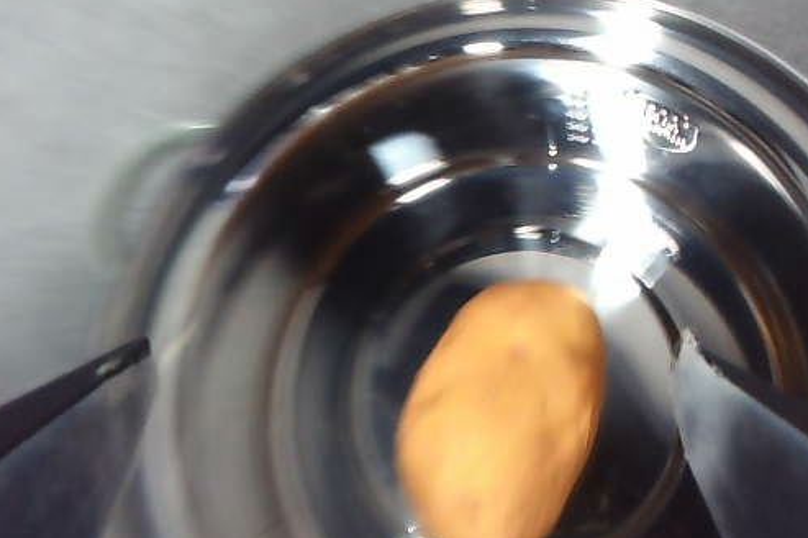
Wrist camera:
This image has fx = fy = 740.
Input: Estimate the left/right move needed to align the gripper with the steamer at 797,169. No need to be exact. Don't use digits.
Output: right one hundred six millimetres
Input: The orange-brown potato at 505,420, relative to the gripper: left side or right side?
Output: right
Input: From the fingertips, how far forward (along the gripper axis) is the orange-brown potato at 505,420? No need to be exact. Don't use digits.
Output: seventy-three millimetres
